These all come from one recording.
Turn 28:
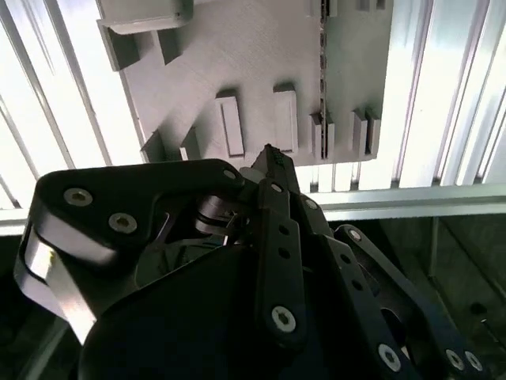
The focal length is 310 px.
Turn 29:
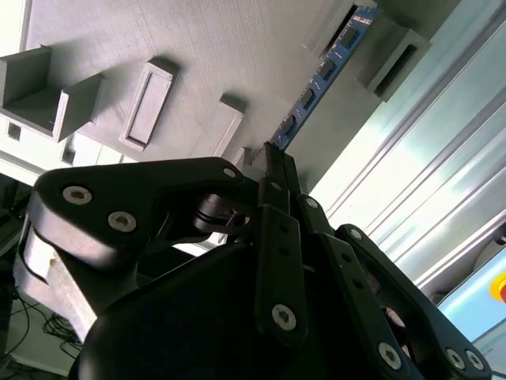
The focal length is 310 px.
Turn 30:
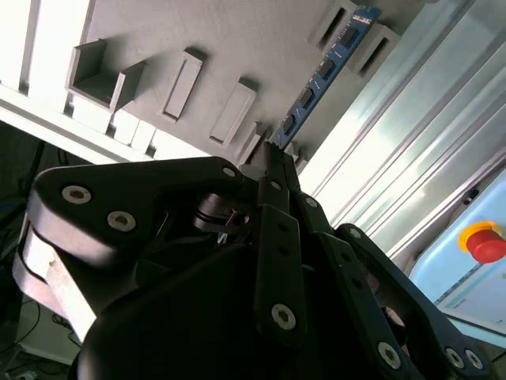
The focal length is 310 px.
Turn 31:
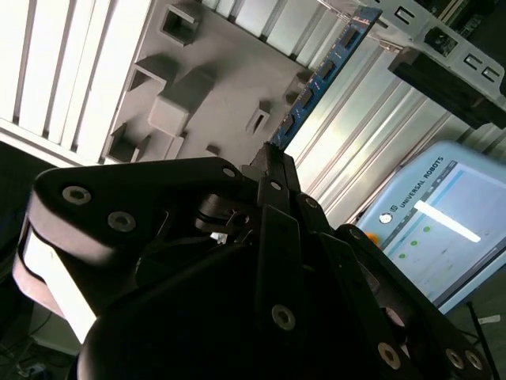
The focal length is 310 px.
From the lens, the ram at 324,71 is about 0.161 metres away.
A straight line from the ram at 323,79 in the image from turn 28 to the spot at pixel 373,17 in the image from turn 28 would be 0.054 metres long.
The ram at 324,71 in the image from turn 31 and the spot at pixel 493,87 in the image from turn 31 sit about 0.122 metres from each other.
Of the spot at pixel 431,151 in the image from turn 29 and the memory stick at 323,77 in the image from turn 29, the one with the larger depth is the spot at pixel 431,151 in the image from turn 29.
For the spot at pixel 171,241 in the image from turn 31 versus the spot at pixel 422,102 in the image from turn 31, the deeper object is the spot at pixel 422,102 in the image from turn 31.
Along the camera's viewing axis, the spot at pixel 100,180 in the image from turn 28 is 0.082 metres out.
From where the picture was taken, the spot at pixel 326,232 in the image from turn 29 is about 0.111 metres away.
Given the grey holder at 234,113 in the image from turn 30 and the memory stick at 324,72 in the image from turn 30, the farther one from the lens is the grey holder.
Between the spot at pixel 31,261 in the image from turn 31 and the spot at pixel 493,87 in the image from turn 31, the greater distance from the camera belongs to the spot at pixel 493,87 in the image from turn 31.
